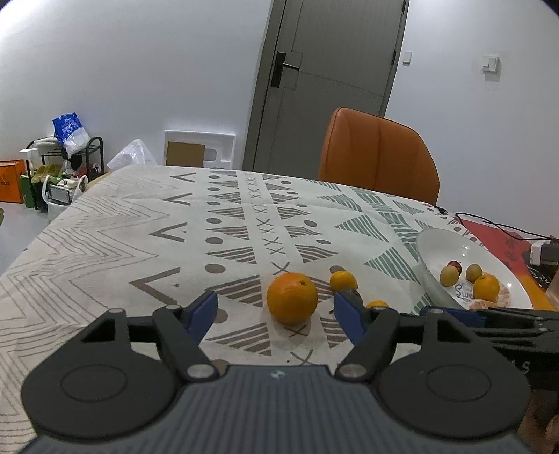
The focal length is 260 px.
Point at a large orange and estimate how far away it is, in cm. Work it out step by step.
Position in the image: (292, 297)
Edges: (292, 272), (292, 324)
Span in pixels = 324 − 272 = 52 px
Physical span ≈ 4.1 cm
Distance from the camera = focal length × physical span ÷ span in pixels = 260 × 4.1 ÷ 52 = 20.5 cm
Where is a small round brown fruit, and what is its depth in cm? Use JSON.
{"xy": [474, 271], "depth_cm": 28.4}
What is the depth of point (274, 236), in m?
0.298
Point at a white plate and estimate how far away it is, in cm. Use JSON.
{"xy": [439, 246], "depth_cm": 31.9}
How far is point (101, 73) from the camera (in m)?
1.150
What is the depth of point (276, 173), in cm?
172.6
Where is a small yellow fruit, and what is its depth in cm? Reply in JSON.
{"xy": [342, 279], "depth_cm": 23.7}
